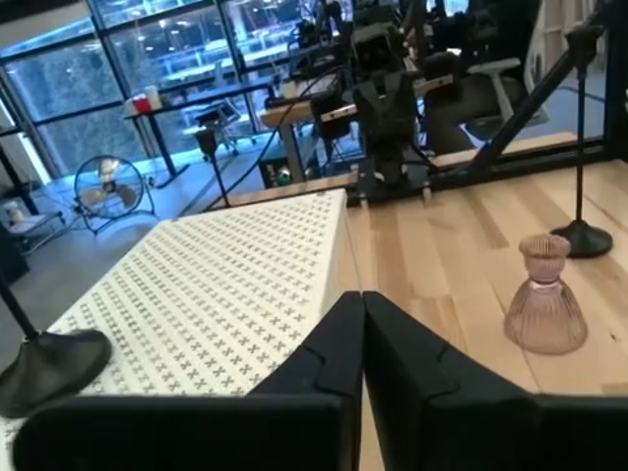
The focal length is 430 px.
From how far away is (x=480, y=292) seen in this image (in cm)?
45.8

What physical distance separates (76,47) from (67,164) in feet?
4.232

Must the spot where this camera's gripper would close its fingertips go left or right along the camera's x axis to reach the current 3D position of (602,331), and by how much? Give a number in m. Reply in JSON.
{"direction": "right", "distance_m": 0.244}

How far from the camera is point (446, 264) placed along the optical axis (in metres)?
0.521

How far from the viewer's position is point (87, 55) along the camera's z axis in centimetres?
452.5

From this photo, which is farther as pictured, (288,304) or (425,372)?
(288,304)

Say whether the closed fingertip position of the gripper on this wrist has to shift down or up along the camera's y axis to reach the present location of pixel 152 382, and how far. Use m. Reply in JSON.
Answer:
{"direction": "down", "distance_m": 0.063}

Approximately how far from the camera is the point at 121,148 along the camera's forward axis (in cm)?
480.5

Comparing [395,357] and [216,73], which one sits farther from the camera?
[216,73]

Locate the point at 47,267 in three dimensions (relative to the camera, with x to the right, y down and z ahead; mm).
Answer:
(-2099, 254, 3369)

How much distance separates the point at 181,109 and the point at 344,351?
466.9 cm

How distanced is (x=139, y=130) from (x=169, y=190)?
820mm

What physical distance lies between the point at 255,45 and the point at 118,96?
163.1cm

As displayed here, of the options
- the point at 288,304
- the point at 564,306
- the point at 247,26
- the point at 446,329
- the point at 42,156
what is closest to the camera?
the point at 288,304

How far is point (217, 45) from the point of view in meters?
4.385

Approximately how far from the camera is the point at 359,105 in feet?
1.746

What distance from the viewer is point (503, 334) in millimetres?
395

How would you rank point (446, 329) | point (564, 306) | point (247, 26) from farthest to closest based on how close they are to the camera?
point (247, 26) > point (446, 329) > point (564, 306)

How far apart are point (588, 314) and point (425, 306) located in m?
0.154

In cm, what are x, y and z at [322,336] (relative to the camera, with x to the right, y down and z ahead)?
(0.2, 1.9, 7.8)

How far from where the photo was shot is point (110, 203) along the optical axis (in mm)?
3678

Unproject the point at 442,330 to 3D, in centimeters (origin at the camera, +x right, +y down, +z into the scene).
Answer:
(13.0, 9.5, 42.0)

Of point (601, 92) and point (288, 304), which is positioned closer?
point (288, 304)

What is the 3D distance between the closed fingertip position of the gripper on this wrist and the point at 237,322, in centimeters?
18.3

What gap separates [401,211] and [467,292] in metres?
0.257

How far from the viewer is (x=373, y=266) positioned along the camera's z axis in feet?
1.853

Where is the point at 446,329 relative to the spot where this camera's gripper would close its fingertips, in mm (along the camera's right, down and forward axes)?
(121, 74, 311)
